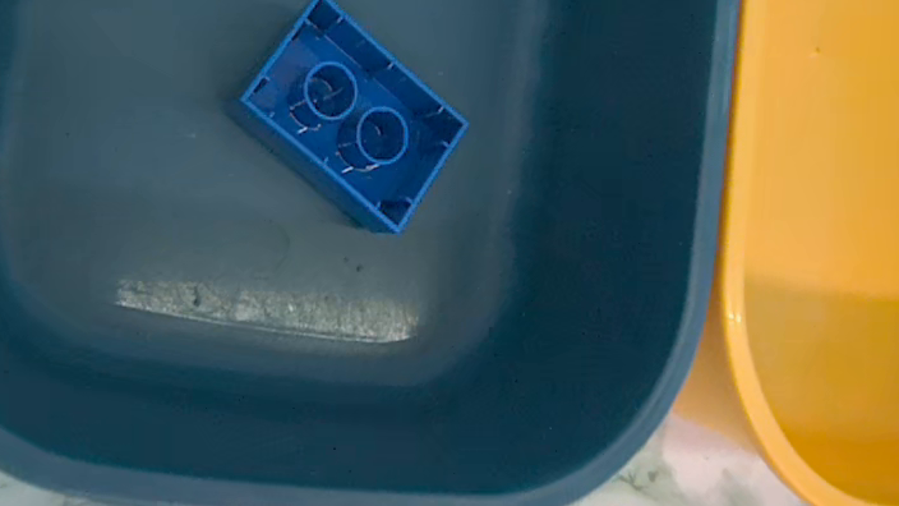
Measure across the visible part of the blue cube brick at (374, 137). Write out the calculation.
Actual size ≈ 4.9 cm
Endpoints: (274, 51), (430, 185)
Apparent size = √((430 − 274)² + (185 − 51)²) = 206 px
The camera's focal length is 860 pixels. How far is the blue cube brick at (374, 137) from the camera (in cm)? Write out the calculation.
Depth = focal length × actual size / apparent size = 860 × 4.9 / 206 = 20.5 cm
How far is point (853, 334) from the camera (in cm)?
27.0
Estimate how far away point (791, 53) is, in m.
0.271
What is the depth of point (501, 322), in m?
0.226
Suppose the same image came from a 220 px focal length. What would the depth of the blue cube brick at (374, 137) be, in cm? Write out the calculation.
Depth = focal length × actual size / apparent size = 220 × 4.9 / 206 = 5.2 cm
